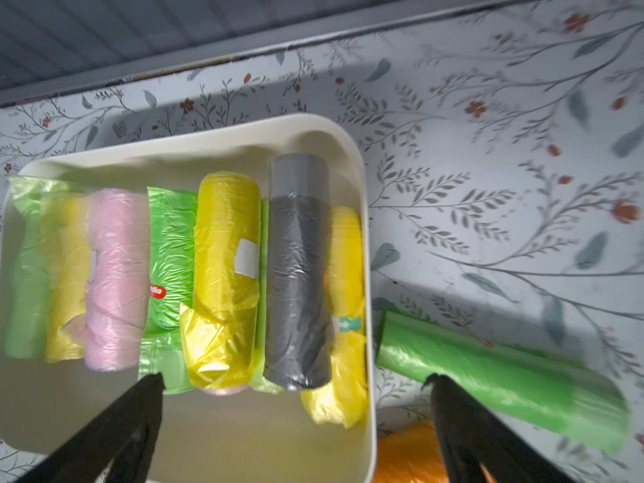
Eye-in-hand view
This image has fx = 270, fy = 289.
Looking at this photo, what's the depth of the cream storage box near 192,144? Answer in a sentence. The camera is 22.2 cm from the cream storage box near 192,144.
Estimate the true distance between the cream storage box near 192,144 and the grey roll near 298,293. Tell me briefly. ~15.3 cm
What's the depth to point 98,306? Tell me briefly. It's about 19.4 cm away.
Compute the depth difference, point 251,71 minus the green roll near 501,384. Tell me briefly. Depth difference is 9.5 cm.
How far is the grey roll near 298,293 from where the picture was taken? Tell me briefly. Estimated at 17.4 cm.
Which is closer to the camera if you compare point 225,178 and point 14,246? Tell me briefly. That would be point 225,178.
Along the viewing direction, how far away is point 411,236? Tell me briefly. 24.8 cm or so.
What's the depth to point 14,322? Tell me briefly. Roughly 22.1 cm.
